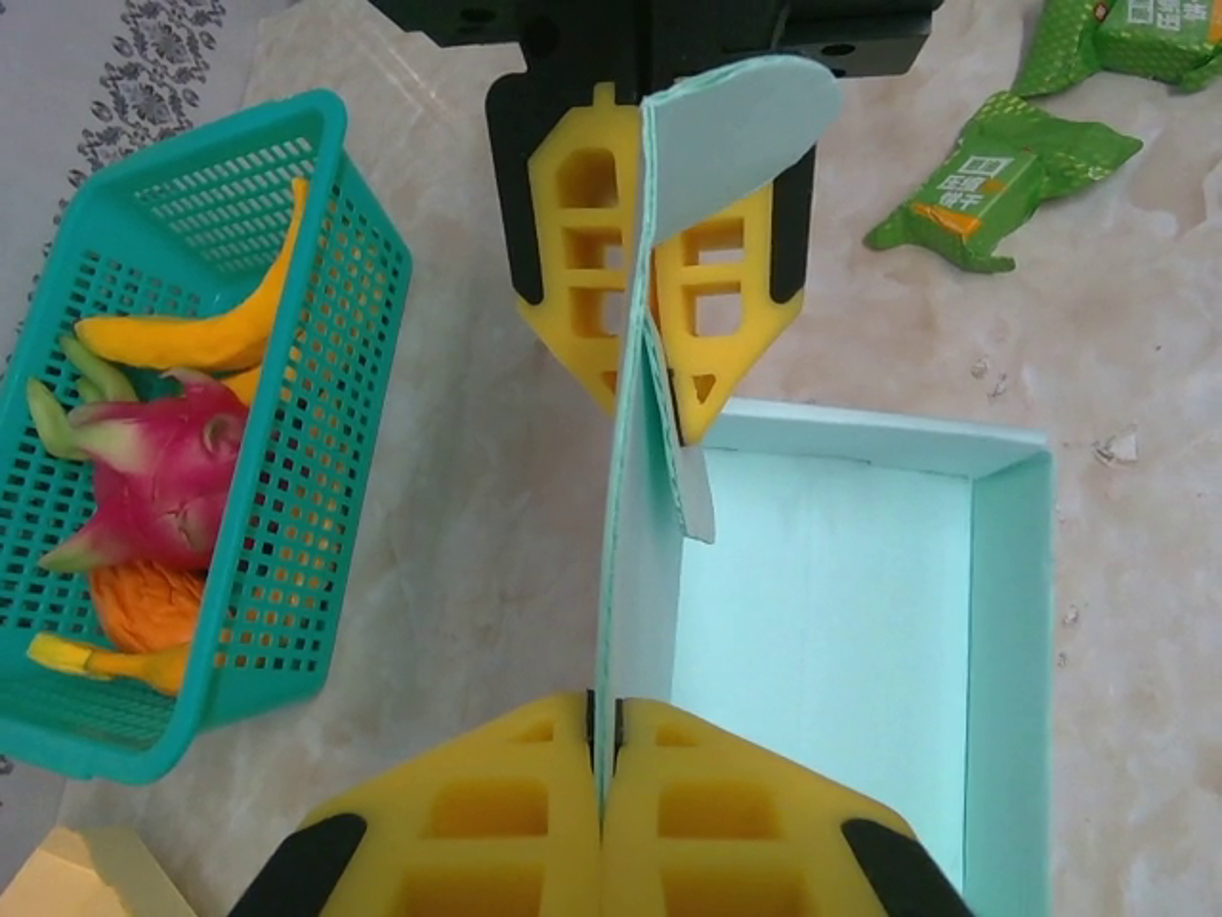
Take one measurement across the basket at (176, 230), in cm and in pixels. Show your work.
True size ≈ 35.3 cm
Opposite edges: (113, 779), (251, 109)
Size in the image = √((251 - 113)² + (779 - 109)²) = 684 px
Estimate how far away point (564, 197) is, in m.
0.133
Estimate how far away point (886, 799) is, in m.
0.244
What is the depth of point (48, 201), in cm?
51.1
